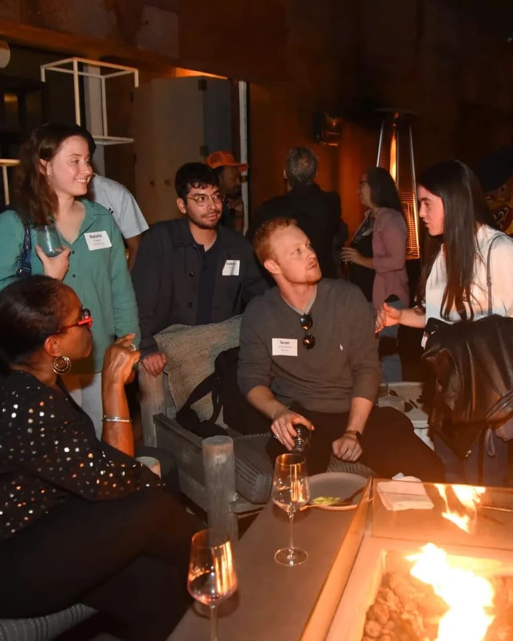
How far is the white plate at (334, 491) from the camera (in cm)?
199.9
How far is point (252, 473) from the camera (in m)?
2.486
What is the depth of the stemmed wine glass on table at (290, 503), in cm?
166.3
